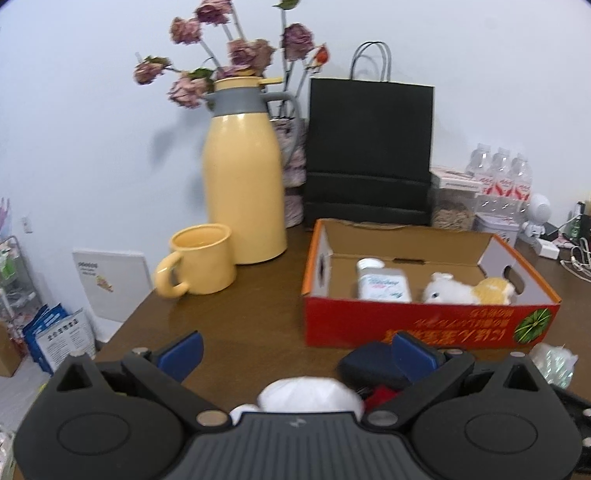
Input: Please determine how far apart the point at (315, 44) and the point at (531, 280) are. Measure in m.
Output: ~0.655 metres
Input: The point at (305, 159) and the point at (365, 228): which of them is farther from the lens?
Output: The point at (305, 159)
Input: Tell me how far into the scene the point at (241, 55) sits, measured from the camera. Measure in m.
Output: ~0.426 metres
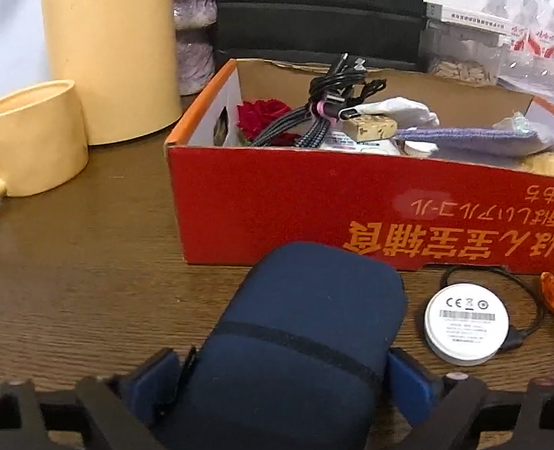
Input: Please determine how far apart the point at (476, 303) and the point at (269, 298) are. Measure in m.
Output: ~0.100 metres
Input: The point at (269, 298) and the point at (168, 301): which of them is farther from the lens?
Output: The point at (168, 301)
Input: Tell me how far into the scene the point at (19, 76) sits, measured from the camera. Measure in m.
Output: ~0.605 metres
